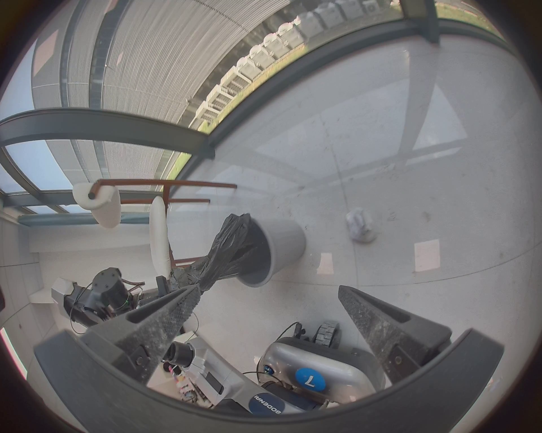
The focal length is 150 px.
The surface at (x=338, y=169) — depth?
Answer:
490 millimetres
How much deeper does the surface at (x=178, y=110) sit in the image than the surface at (x=396, y=286)?
Answer:
348 millimetres
what is distance of the surface at (x=364, y=172) to the camera
Answer:
432 millimetres
I'd like the distance from the camera to the surface at (x=260, y=291).
Answer:
770 millimetres
Tell me how far into the scene the surface at (x=201, y=138) sits, measured from the camera.
Answer:
921 millimetres
The surface at (x=359, y=207) — depth?
Answer:
450 millimetres
